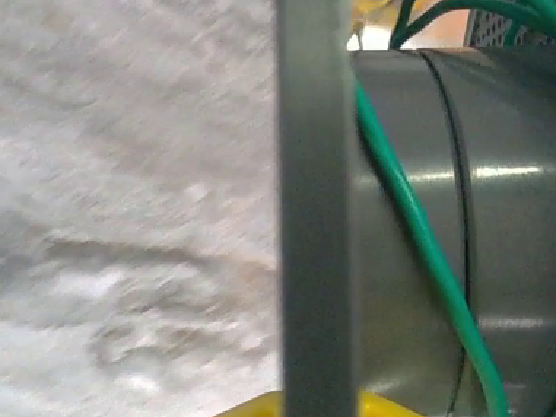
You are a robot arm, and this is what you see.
Query: Tell me the distance from the viewpoint to the surface at (145, 234).
Result: 34.0 centimetres.
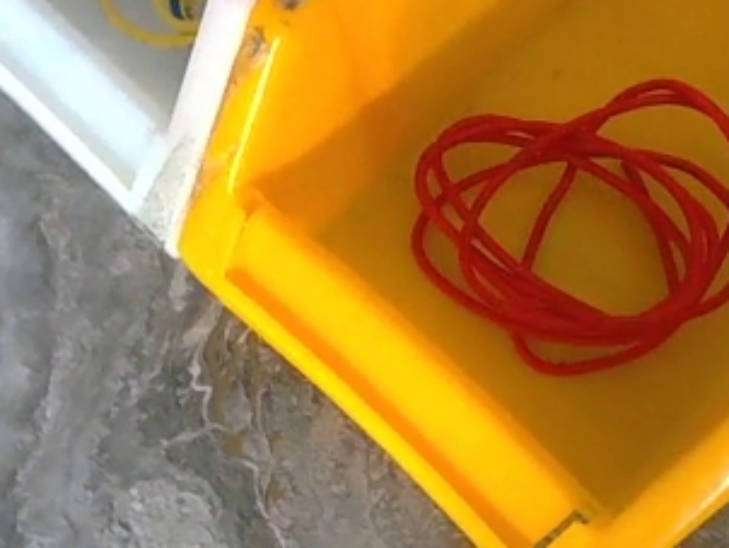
Query: Tell me the distance from the viewpoint to the surface at (22, 544).
Result: 22.7 centimetres.
